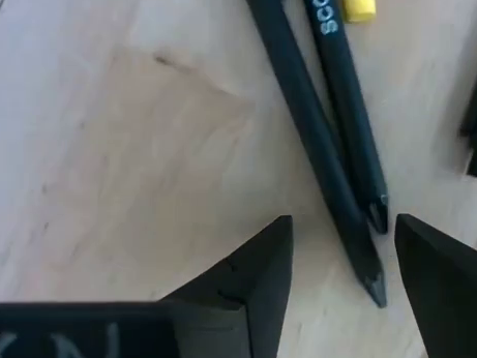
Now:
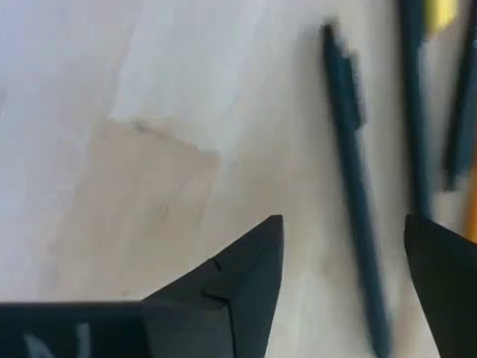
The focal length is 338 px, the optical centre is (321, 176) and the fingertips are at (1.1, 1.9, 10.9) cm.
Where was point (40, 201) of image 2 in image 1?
[42, 135]
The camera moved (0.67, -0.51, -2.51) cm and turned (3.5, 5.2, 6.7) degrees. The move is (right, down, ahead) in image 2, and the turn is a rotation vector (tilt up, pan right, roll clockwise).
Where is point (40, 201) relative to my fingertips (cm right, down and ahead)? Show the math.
Same point in image 1: (42, 135)
Lens distortion: small
With the camera's turn undone = (42, 135) rotated by (-3.5, -5.2, -6.7) degrees = (-15, 191)
Disparity in x = -15 − 40 = -55 px
Pixels from centre = -15 − 321 = -336 px
Depth = (focal length × move right − pixels from centre × move ahead) / disparity = (338 × 0.67 − (-336) × (-2.51)) / (-55) = (226.46 − 843.36) / (-55) = -616.9 / (-55) = 11.2 cm
Right of the camera = (x − centre x) × depth / focal length = (40 − 321) × 11.2 / 338 = -9.3 cm
Down from the camera = (y − centre y) × depth / focal length = (201 − 176) × 11.2 / 338 = 0.8 cm
Offset = (right, down, depth) − fingertips = (-9.3, 0.8, 11.2) − (1.1, 1.9, 10.9) = (-10.4, -1.1, 0.3) cm
Would closing now pinch that exact spot? no
